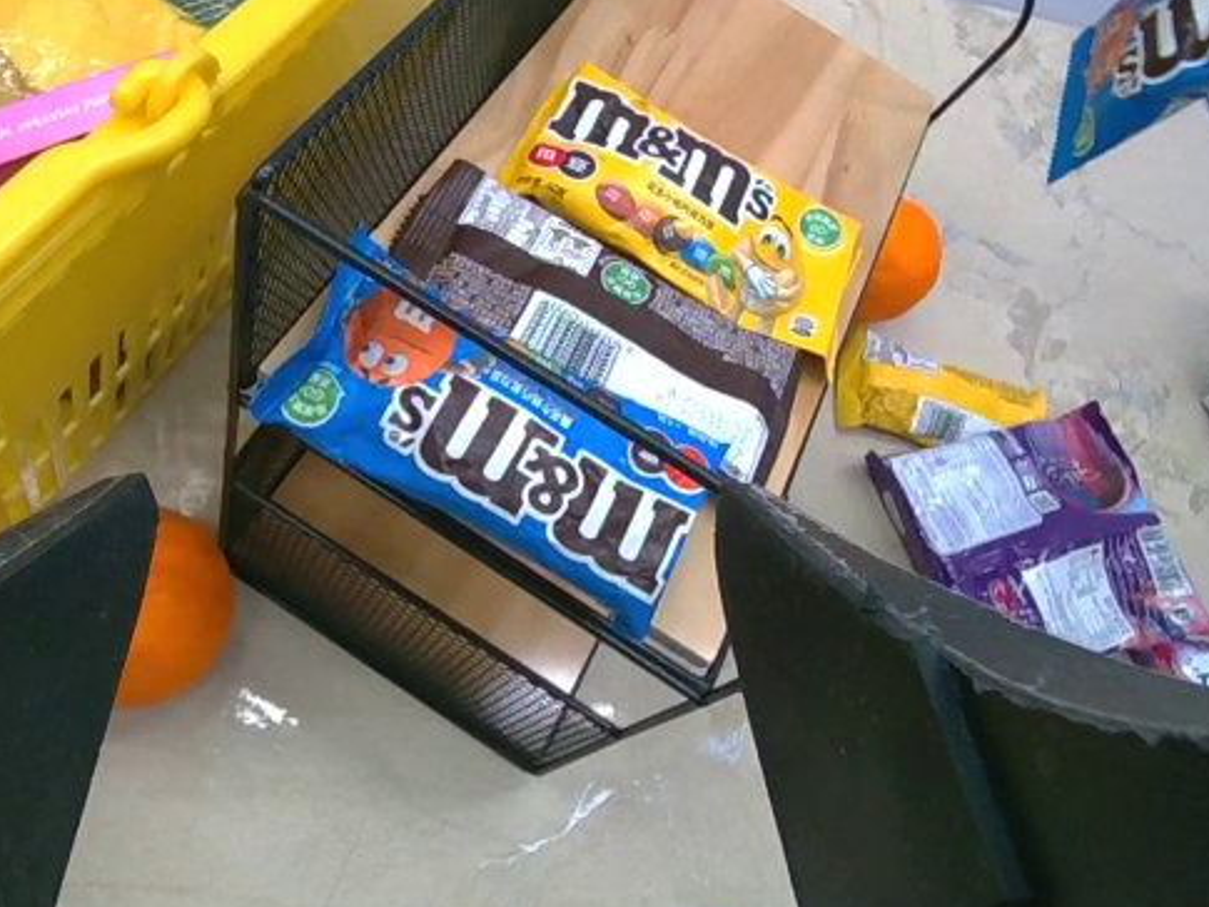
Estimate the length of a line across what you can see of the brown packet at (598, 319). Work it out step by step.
Real span: about 13.2 cm
Opposite edges: (412, 213), (784, 425)
Span in pixels = sqrt((784 - 412)^2 + (425 - 213)^2) = 428 px
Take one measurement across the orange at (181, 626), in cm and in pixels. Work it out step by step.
Real span: about 6.2 cm
Opposite edges: (163, 701), (205, 529)
Span in pixels = sqrt((205 - 163)^2 + (701 - 529)^2) = 177 px
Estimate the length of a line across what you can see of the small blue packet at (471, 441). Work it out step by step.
Real span: about 11.2 cm
Opposite edges: (307, 345), (675, 560)
Span in pixels = sqrt((675 - 307)^2 + (560 - 345)^2) = 426 px
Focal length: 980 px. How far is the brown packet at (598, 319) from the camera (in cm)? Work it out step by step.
Depth = focal length * real span / span in pixels = 980 * 13.2 / 428 = 30.2 cm
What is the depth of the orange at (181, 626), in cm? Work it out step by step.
Depth = focal length * real span / span in pixels = 980 * 6.2 / 177 = 34.3 cm
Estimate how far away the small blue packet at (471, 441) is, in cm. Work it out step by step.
Depth = focal length * real span / span in pixels = 980 * 11.2 / 426 = 25.8 cm
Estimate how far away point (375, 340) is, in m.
0.261
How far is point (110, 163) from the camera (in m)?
0.200
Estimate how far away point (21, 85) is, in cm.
33.3
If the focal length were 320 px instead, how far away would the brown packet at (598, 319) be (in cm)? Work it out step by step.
Depth = focal length * real span / span in pixels = 320 * 13.2 / 428 = 9.9 cm
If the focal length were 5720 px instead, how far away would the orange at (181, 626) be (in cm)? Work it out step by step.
Depth = focal length * real span / span in pixels = 5720 * 6.2 / 177 = 200.4 cm
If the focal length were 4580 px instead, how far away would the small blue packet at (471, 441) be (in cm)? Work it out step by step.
Depth = focal length * real span / span in pixels = 4580 * 11.2 / 426 = 120.4 cm
